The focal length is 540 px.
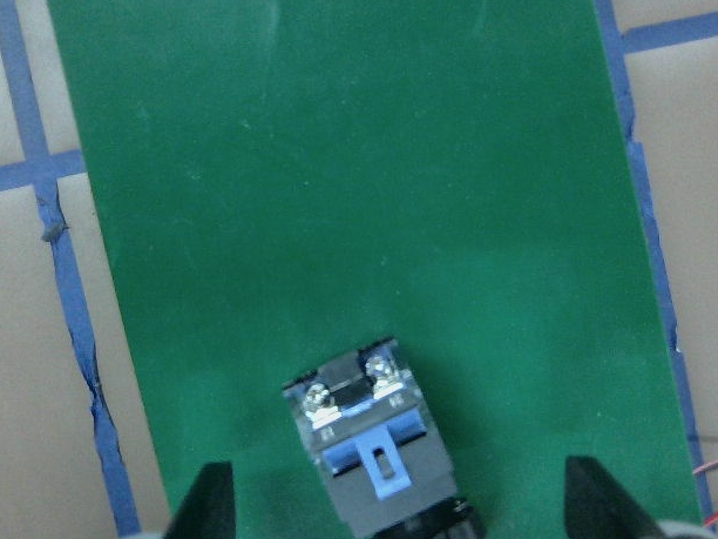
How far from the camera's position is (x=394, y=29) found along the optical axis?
15.0 cm

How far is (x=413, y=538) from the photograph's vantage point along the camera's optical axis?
0.143 meters

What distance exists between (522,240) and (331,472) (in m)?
0.081

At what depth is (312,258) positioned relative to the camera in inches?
5.97

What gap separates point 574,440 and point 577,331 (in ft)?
0.102

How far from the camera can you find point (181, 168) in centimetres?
15.0

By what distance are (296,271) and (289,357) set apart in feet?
0.079

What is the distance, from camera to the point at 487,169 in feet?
0.496

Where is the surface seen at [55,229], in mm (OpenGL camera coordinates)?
(-123, 16, -220)

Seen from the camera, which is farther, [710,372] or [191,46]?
[710,372]

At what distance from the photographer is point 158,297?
150 millimetres

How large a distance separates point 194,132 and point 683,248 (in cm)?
19.5

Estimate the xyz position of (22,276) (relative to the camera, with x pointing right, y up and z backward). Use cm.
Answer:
(-13.7, -0.3, -22.1)

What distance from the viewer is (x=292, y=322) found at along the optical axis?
152mm

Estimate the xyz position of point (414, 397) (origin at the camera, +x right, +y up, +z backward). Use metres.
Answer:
(0.014, -0.033, -0.141)

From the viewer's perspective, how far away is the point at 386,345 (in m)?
0.149

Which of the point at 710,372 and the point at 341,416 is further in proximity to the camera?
the point at 710,372

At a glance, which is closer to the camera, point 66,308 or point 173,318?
point 173,318

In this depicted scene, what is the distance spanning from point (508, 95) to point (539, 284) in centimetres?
5.3

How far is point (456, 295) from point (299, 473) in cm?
6.7

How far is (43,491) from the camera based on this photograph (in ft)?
0.732
